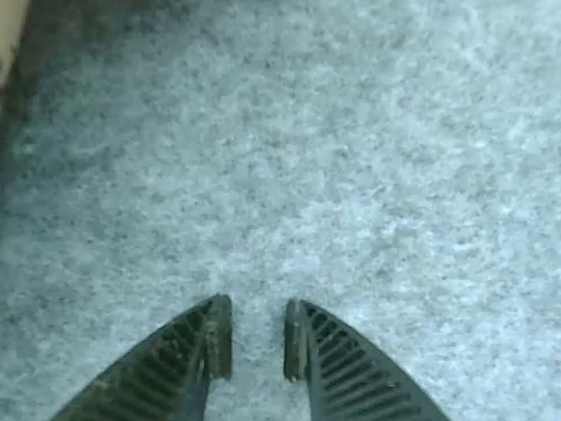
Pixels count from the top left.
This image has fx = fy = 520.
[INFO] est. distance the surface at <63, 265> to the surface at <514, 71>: 12.4 centimeters
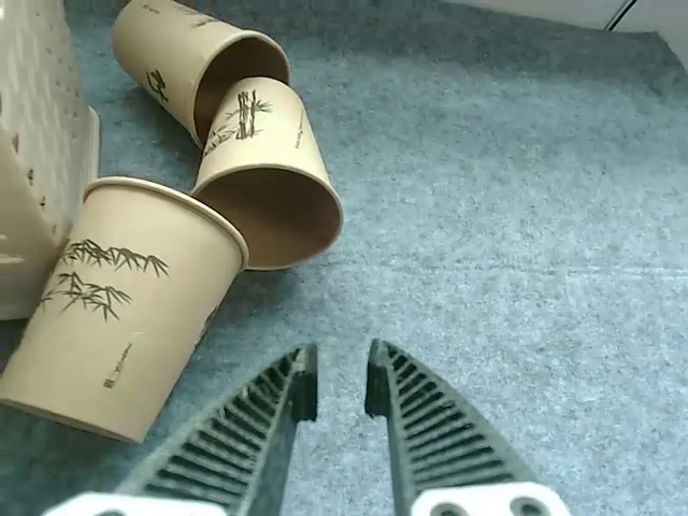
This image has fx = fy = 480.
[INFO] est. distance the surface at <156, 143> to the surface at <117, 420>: 18.4 centimeters
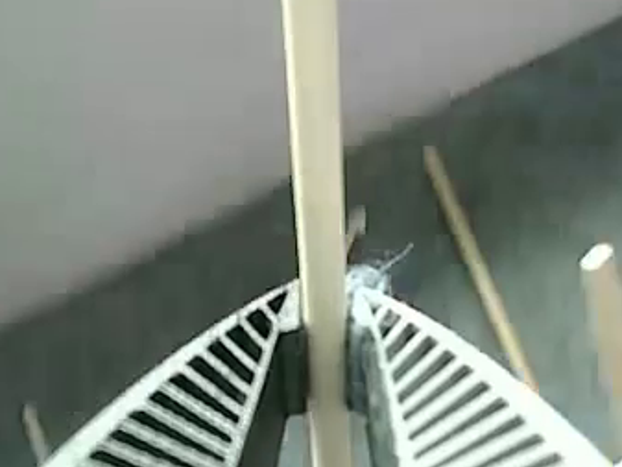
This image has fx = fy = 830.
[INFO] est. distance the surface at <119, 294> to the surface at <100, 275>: 1.9 centimeters
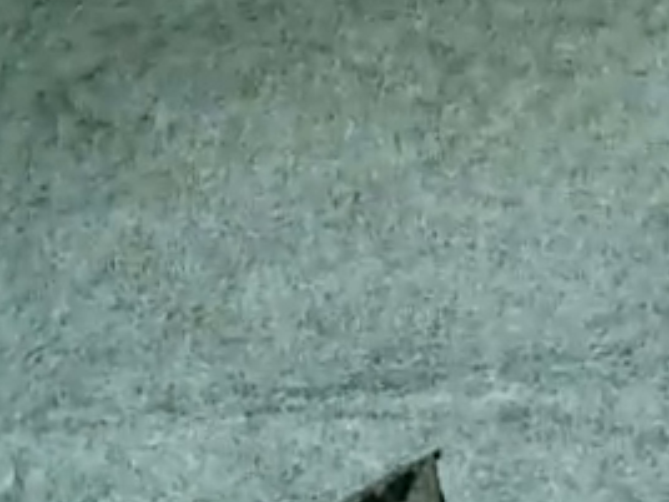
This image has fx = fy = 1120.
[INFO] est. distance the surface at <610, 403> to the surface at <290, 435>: 7.5 centimeters
